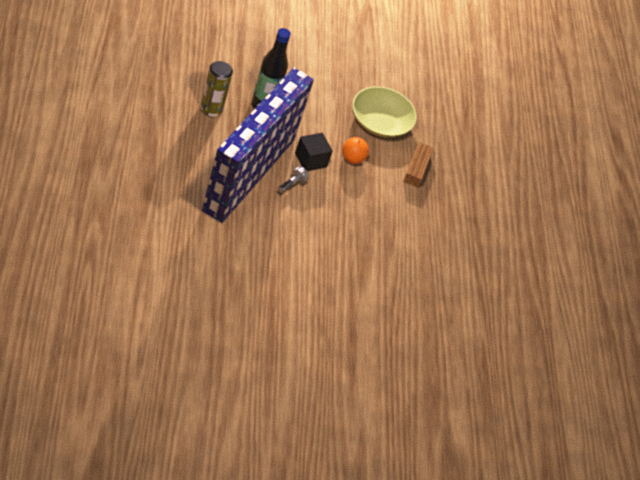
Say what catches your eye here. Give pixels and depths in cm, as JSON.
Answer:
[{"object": "bolt", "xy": [296, 178], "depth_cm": 282.6}, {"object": "bottle", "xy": [272, 67], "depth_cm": 284.8}]

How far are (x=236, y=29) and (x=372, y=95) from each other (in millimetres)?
374

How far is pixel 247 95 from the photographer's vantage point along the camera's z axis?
9.787 feet

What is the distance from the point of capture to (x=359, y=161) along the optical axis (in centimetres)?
290.2

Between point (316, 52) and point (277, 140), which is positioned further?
point (316, 52)

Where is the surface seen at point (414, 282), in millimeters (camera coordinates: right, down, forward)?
(204, 92, 2758)

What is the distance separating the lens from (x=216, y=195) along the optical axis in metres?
2.681

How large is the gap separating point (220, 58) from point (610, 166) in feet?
3.231

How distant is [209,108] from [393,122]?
44.9cm

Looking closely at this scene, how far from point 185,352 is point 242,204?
1.345 feet

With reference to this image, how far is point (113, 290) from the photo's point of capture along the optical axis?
256.5 centimetres

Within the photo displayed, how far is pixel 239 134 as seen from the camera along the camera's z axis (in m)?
2.623

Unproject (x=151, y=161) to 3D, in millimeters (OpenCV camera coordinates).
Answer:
(-369, -172, 2793)

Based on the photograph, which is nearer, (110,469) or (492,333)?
(110,469)

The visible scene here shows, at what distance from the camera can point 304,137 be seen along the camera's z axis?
2.864 metres

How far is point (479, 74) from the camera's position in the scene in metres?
3.216

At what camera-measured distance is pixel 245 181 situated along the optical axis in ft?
8.908

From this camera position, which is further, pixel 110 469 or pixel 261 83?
pixel 261 83
